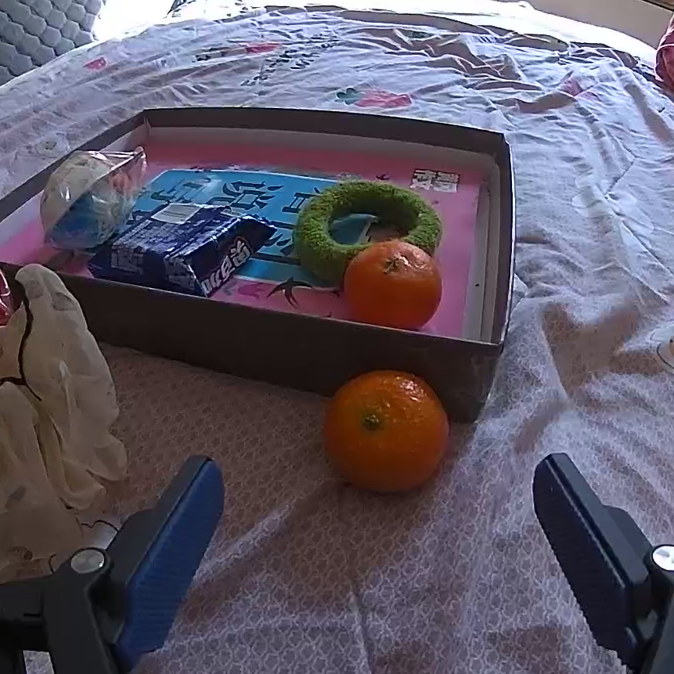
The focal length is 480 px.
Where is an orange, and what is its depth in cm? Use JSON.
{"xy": [384, 422], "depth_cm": 14.0}
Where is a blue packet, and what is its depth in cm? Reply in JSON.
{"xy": [189, 249], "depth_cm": 19.1}
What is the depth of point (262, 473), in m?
0.153
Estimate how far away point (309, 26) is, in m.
0.674
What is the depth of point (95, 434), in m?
0.120
